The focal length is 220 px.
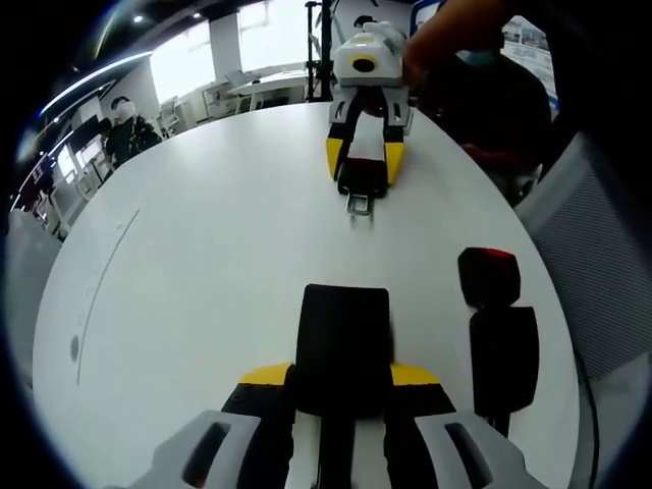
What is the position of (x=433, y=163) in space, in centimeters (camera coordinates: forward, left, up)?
(26.8, -14.0, 13.9)

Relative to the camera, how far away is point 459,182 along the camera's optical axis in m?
0.24

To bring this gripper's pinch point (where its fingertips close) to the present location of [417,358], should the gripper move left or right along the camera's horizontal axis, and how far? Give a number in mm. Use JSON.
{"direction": "right", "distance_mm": 50}

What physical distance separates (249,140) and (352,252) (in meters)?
0.33

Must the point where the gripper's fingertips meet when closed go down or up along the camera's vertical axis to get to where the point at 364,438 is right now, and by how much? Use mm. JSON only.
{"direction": "down", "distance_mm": 50}

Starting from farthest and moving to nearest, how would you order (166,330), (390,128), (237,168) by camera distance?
(237,168)
(390,128)
(166,330)

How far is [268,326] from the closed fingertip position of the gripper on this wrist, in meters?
0.06

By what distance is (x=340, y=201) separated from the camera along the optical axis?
0.22m

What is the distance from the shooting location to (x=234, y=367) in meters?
0.12

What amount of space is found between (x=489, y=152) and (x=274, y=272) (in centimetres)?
70.7

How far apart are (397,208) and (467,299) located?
113 mm

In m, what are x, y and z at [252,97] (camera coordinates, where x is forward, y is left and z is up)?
(1.364, 0.726, 1.399)

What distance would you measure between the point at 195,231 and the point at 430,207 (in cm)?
25.8

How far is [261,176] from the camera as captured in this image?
0.827 ft

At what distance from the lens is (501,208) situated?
0.22 meters

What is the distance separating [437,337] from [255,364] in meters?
0.13

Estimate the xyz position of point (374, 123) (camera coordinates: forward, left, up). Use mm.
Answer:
(360, -74, 268)

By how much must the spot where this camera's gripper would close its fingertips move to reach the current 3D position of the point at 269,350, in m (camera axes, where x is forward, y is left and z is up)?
(0.017, 0.049, -0.003)

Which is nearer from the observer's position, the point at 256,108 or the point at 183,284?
the point at 183,284

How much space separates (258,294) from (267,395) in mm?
95

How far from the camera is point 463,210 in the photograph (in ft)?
0.69

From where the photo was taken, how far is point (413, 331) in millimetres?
138

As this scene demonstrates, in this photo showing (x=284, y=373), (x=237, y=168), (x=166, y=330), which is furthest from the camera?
(x=237, y=168)

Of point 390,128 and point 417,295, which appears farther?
point 390,128

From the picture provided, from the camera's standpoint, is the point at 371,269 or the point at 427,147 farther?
the point at 427,147

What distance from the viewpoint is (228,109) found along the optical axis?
9.351 ft

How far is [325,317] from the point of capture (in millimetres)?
108
